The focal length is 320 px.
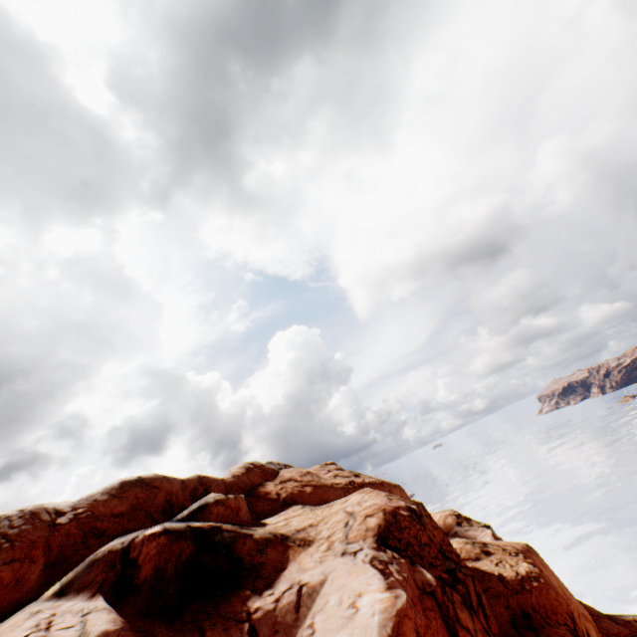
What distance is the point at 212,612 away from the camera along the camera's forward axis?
1426 cm

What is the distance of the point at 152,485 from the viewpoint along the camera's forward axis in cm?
2295

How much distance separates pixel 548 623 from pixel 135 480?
28243mm

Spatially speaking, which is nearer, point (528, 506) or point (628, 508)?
point (628, 508)

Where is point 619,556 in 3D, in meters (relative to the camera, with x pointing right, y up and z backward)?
(43.40, -34.36, -45.91)

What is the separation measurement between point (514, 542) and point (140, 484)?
33.1m

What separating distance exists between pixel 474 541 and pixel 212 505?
21.8m

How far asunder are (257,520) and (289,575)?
988 centimetres

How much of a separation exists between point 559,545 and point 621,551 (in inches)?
431

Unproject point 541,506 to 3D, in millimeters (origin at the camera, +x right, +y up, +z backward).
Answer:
(52793, -44327, -75250)

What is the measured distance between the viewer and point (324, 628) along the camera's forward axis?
1295 centimetres

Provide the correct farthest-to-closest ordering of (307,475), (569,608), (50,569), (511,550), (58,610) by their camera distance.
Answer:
(307,475) > (511,550) > (569,608) > (50,569) > (58,610)

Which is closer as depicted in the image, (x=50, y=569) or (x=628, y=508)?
(x=50, y=569)

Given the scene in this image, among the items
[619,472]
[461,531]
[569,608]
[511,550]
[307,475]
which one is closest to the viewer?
[569,608]

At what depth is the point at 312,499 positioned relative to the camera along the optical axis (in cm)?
3042

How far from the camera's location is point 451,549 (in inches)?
829

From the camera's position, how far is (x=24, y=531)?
18.2 meters

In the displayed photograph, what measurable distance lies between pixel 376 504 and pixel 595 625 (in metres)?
26.1

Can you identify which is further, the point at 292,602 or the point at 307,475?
the point at 307,475

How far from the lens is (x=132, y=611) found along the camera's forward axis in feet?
46.5

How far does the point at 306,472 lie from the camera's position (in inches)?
1389

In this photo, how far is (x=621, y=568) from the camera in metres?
43.5

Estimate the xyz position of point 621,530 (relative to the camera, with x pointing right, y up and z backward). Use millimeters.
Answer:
(49214, -34344, -51719)
